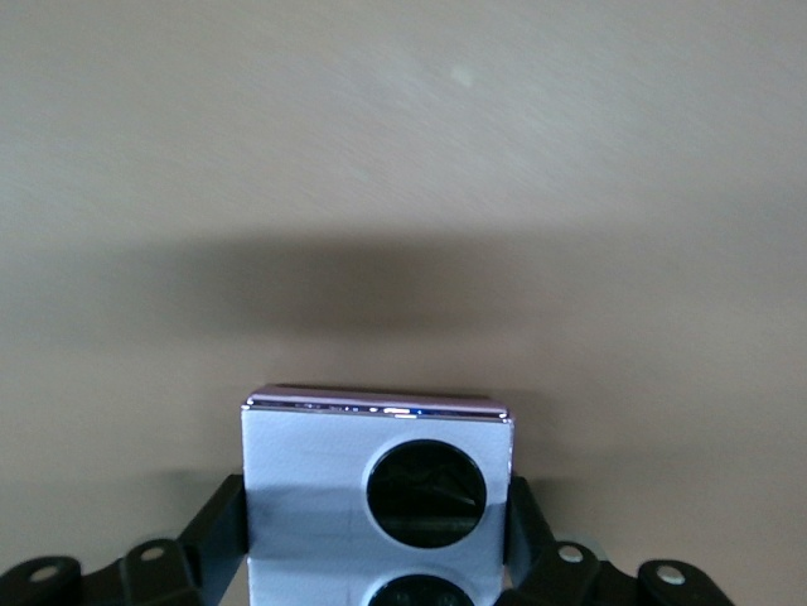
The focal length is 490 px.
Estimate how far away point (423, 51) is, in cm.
12.1
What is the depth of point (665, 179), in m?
0.126
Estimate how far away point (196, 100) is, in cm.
12.5
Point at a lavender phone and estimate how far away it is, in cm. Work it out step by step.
Pixel: (377, 493)
Endpoints: (247, 495), (506, 495)
Apparent size = 506 - 247 = 259 px
Real size ~ 7.1 cm
Depth = focal length * real size / apparent size = 490 * 7.1 / 259 = 13.4 cm
